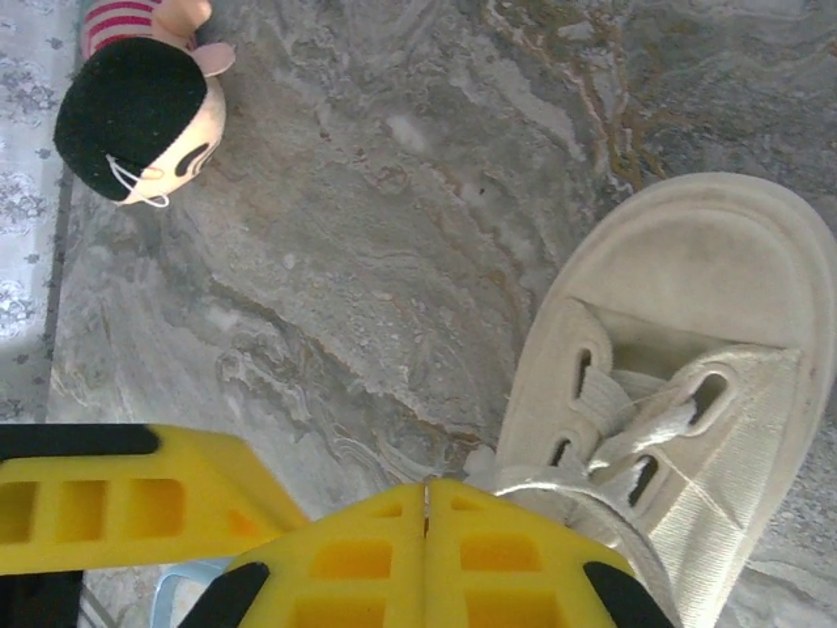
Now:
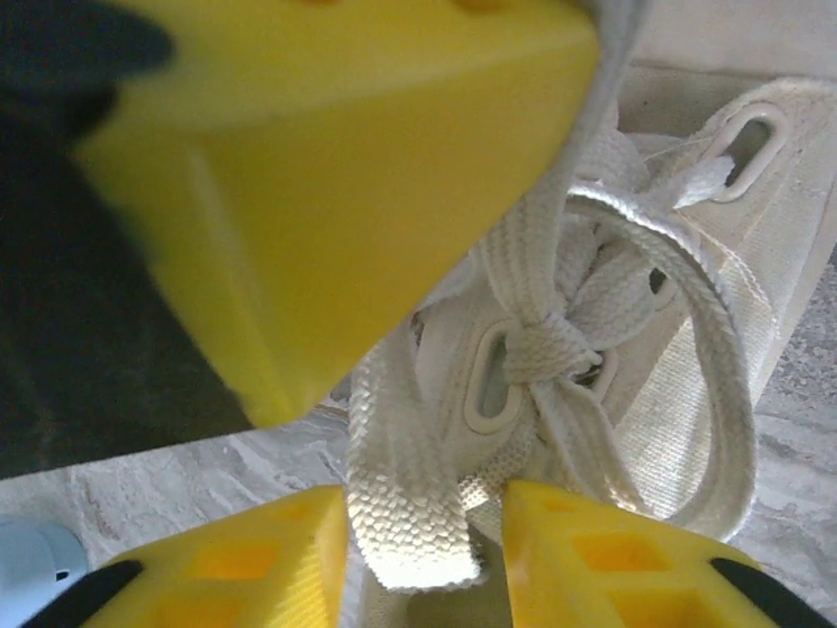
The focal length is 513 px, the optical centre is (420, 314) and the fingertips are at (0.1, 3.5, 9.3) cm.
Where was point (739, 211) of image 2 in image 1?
[701, 445]
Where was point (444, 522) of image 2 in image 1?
out of view
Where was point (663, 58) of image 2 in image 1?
[646, 315]
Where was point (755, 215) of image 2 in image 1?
[713, 448]
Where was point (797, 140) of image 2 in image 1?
[747, 391]
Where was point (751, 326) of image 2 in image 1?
[714, 532]
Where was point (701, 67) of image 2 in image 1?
[674, 327]
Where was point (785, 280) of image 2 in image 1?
[745, 495]
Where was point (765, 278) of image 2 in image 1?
[725, 495]
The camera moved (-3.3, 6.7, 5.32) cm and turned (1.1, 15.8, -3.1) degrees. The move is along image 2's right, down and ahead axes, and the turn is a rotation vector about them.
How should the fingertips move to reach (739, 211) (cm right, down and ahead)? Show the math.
In image 1: (701, 445)
Lens distortion: small
Without the rotation = (701, 445) rotated by (-1.1, -15.8, 3.1) degrees = (532, 452)
Shift in y = 452 − 211 = 241 px
Pixels from centre = 452 − 314 = 138 px
Depth = (focal length × move down − pixels from centre × move ahead) ÷ shift = (513 × 6.7 − 138 × 5.32) ÷ 241 = (3437.1 − 734.16) ÷ 241 = 2702.94 ÷ 241 = 11.2 cm
Right of the camera = (x − centre x) × depth ÷ focal length = (739 − 420) × 11.2 ÷ 513 = 7.0 cm
Down from the camera = (y − centre y) × depth ÷ focal length = (211 − 314) × 11.2 ÷ 513 = -2.2 cm
Offset = (right, down, depth) − fingertips = (7.0, -2.2, 11.2) − (0.1, 3.5, 9.3) = (6.9, -5.7, 1.9) cm
Is that point where the fingertips would close? no
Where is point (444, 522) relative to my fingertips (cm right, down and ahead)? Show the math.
In image 1: out of view, so can't triangulate
Depth ≈ 8.1 cm
Right of the camera = (x − centre x) × depth ÷ focal length = (444 − 420) × 8.1 ÷ 513 = 0.4 cm
Down from the camera = (y − centre y) × depth ÷ focal length = (522 − 314) × 8.1 ÷ 513 = 3.3 cm
Offset = (right, down, depth) − fingertips = (0.4, 3.3, 8.1) − (0.1, 3.5, 9.3) = (0.3, -0.2, -1.2) cm
Is that point where the fingertips would close? yes
